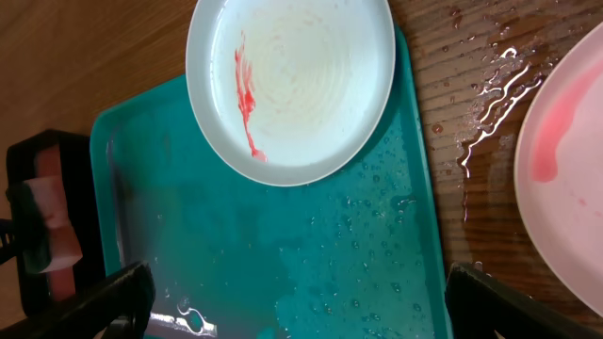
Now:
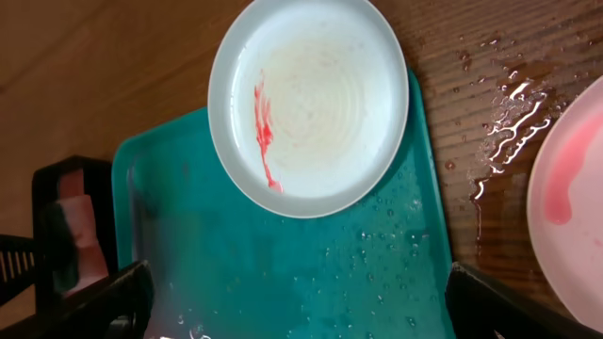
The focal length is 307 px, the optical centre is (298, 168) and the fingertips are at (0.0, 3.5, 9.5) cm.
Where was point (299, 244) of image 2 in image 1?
[284, 214]
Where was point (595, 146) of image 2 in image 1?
[587, 101]
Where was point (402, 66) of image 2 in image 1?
[389, 24]
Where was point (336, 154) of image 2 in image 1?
[321, 120]
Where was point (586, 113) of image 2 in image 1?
[579, 67]
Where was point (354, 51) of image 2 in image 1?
[339, 8]
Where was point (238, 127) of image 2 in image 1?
[219, 94]
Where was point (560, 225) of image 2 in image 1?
[545, 182]
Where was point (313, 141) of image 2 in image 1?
[297, 107]
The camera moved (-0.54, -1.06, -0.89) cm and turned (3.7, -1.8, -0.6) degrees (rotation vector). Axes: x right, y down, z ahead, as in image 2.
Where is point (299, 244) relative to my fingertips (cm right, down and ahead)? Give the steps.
In image 1: (284, 214)
Lens distortion: small
Corrected for the turn = (284, 214) rotated by (-3.7, 1.8, 0.6) degrees = (293, 234)
Shift in y = 234 − 244 = -10 px
Pixels from centre = 234 − 168 = 66 px
Depth = (focal length × move down − pixels from centre × move ahead) ÷ shift = (307 × (-1.06) − 66 × (-0.89)) ÷ (-10) = (-325.42 − (-58.74)) ÷ (-10) = -266.68 ÷ (-10) = 26.7 cm
Right of the camera = (x − centre x) × depth ÷ focal length = (299 − 298) × 26.7 ÷ 307 = 0.1 cm
Down from the camera = (y − centre y) × depth ÷ focal length = (244 − 168) × 26.7 ÷ 307 = 6.6 cm
From the fingertips = (right, down, depth) − fingertips = (0.1, 6.6, 26.7) − (0.0, 3.5, 9.5) = (0.1, 3.1, 17.2) cm
Would the fingertips close on that exact spot? no
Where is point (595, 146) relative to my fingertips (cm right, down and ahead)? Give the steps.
In image 1: (587, 101)
Lens distortion: small
Corrected for the turn = (587, 101) rotated by (-3.7, 1.8, 0.6) degrees = (603, 123)
Shift in y = 123 − 146 = -23 px
Pixels from centre = 123 − 168 = -45 px
Depth = (focal length × move down − pixels from centre × move ahead) ÷ shift = (307 × (-1.06) − (-45) × (-0.89)) ÷ (-23) = (-325.42 − 40.05) ÷ (-23) = -365.47 ÷ (-23) = 15.9 cm
Right of the camera ≈ 15.6 cm
Down from the camera ≈ -1.1 cm
From the fingertips = (right, down, depth) − fingertips = (15.6, -1.1, 15.9) − (0.0, 3.5, 9.5) = (15.6, -4.6, 6.4) cm
Would the fingertips close on that exact spot? no
